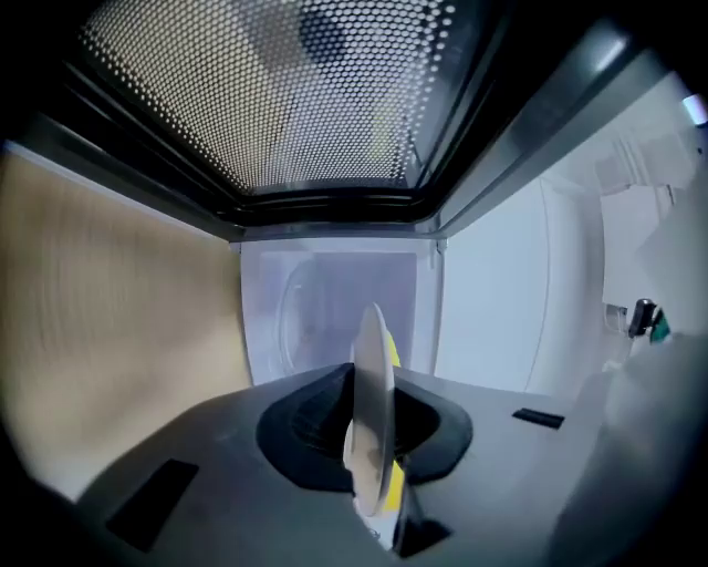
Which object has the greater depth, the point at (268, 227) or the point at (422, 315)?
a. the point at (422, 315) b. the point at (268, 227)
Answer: a
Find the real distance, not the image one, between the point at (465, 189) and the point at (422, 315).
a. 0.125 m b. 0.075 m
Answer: a
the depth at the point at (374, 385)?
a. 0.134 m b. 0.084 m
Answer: b
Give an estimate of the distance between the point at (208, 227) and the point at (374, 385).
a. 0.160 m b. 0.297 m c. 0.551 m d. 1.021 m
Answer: a
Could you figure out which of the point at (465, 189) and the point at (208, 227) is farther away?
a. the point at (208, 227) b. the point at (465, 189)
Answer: a
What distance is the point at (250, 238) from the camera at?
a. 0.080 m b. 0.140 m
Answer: b
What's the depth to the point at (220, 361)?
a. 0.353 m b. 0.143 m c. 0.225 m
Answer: b
